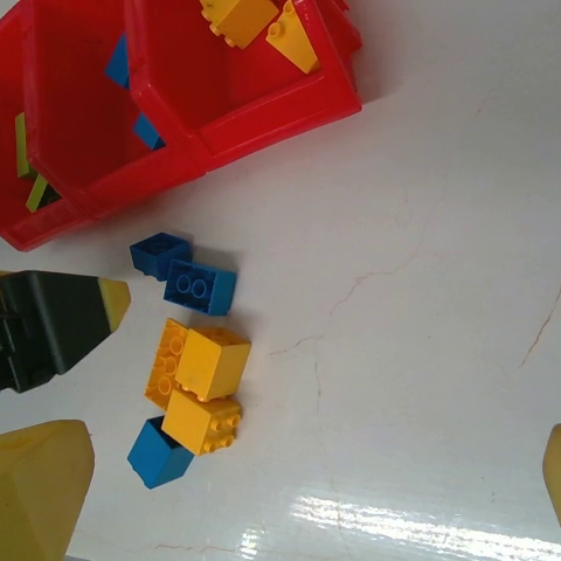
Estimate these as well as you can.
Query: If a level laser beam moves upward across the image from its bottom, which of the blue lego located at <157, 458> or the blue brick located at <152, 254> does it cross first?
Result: the blue lego
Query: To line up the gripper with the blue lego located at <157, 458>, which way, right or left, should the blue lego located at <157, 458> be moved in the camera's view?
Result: right
